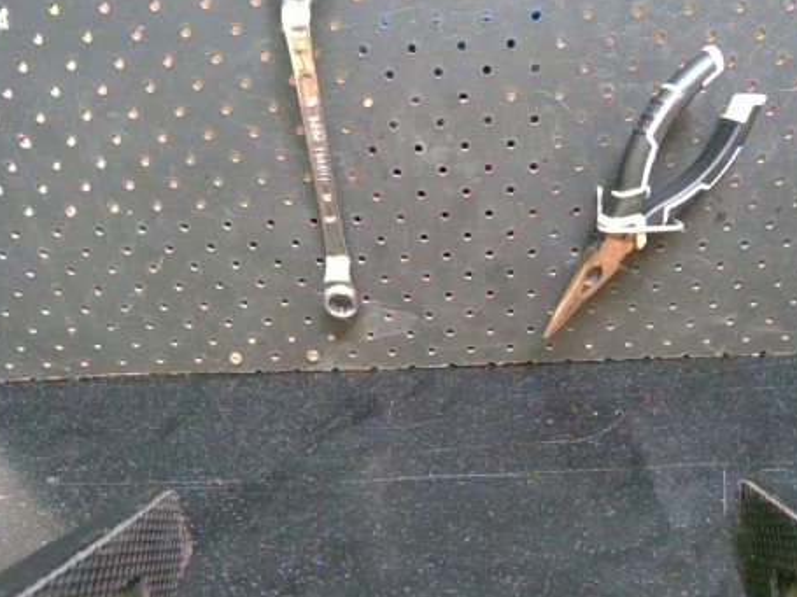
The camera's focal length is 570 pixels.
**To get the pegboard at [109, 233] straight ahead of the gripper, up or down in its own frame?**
down

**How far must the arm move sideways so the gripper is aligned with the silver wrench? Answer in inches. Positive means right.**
-3.1

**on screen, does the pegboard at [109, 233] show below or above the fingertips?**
above

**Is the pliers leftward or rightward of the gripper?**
right

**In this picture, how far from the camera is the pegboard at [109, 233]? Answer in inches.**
13.4

